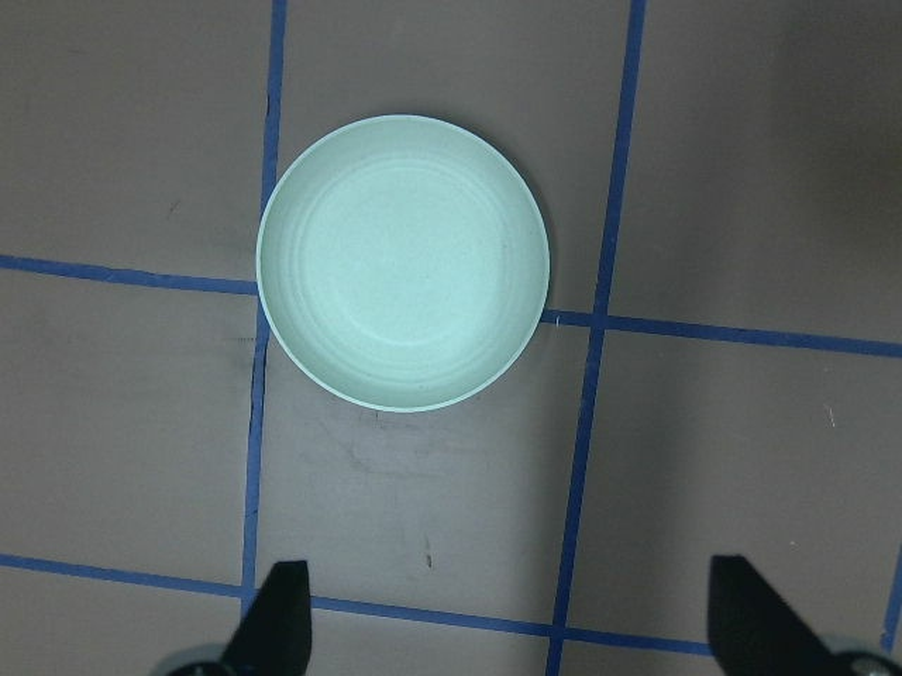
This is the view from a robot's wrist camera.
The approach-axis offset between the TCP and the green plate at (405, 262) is 309 mm.
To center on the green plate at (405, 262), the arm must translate left.
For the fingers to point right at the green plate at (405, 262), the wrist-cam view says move up.
